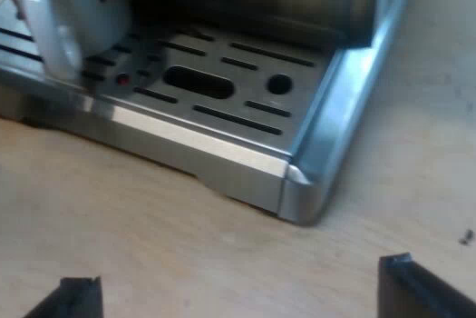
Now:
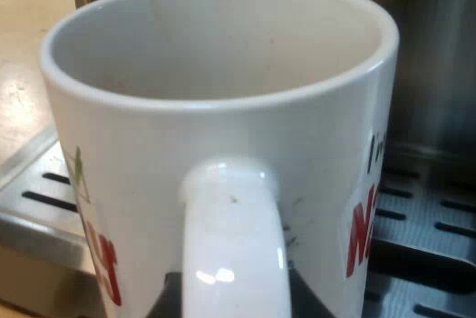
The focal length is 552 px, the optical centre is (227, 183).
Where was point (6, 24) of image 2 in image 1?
out of view
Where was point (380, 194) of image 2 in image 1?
[196, 40]
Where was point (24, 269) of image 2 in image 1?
out of view
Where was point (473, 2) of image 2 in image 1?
out of view
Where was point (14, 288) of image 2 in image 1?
out of view
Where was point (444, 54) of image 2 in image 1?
out of view
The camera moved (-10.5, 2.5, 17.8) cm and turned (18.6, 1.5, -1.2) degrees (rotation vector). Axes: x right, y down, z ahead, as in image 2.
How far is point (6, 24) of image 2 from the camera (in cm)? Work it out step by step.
Match in image 1: out of view, so can't triangulate
Depth ≈ 57.1 cm
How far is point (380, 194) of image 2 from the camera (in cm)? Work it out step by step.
Match in image 1: (196, 40)
Lens distortion: small
Without the rotation = (196, 40) rotated by (-18.6, -1.5, 1.2) degrees = (184, 222)
Disparity in x = 184 − 380 = -196 px
Pixels from centre = 184 − 227 = -43 px
Depth = (focal length × move right − pixels from centre × move ahead) ÷ disparity = (552 × (-10.5) − (-43) × 17.8) ÷ (-196) = (-5796 − (-765.4)) ÷ (-196) = -5030.6 ÷ (-196) = 25.7 cm
